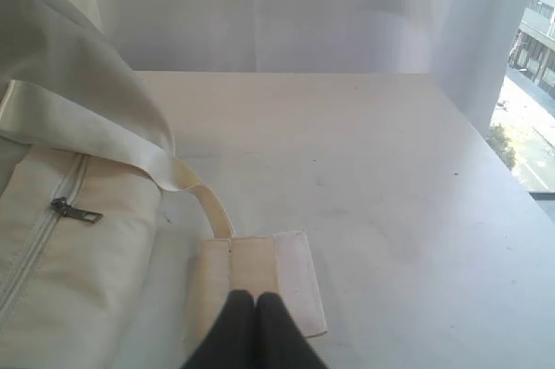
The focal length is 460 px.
side-to-side offset of the side pocket located at (52,242) from fingertips
I need it in cm. Tell me briefly.
Something like 12.4 cm left.
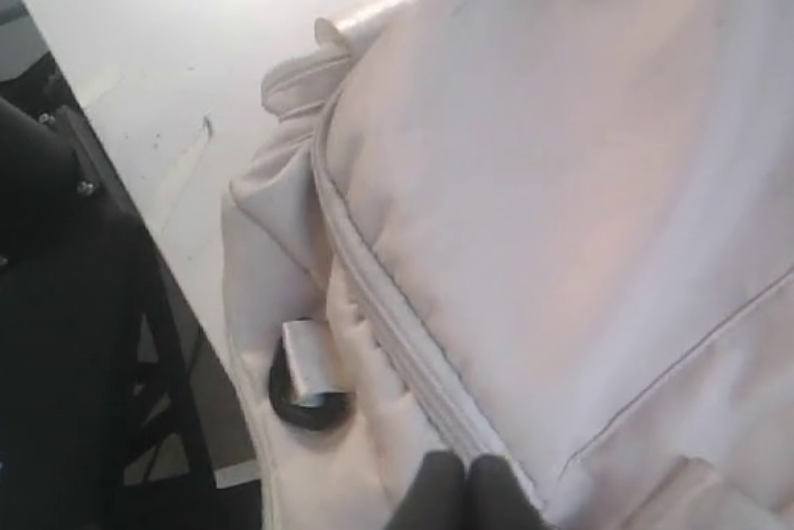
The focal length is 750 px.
side-to-side offset of the black buckle located at (304,390) from fingertips
I need it in cm. Tell me briefly.
Something like 5.8 cm left.
